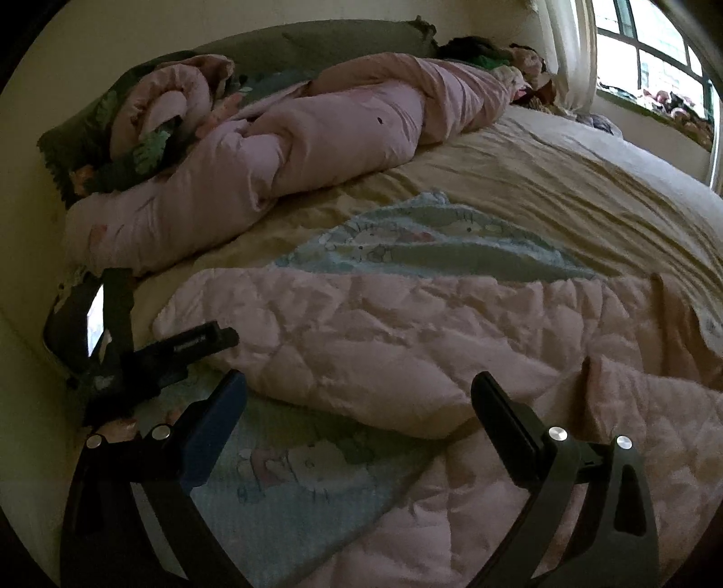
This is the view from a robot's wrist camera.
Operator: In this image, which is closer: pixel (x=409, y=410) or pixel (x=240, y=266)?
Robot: Pixel (x=409, y=410)
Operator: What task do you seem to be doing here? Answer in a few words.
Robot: Folding or arranging pink quilted fabric
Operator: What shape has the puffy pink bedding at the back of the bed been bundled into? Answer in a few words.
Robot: A long, thick roll
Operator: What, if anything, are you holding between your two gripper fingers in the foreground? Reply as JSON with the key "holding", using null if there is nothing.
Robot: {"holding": null}
